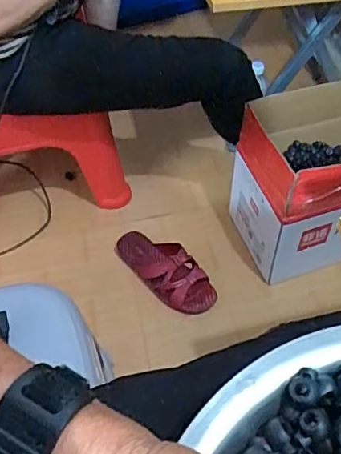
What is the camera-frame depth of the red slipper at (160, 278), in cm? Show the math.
Edges: (129, 231), (205, 311)
True span across the view ≈ 21.9 cm
Span in pixels = sqrt((205 - 129)^2 + (311 - 231)^2) = 110 px
Focal length ≈ 500 px
Depth = focal length * true span / span in pixels = 500 * 21.9 / 110 = 99.5 cm
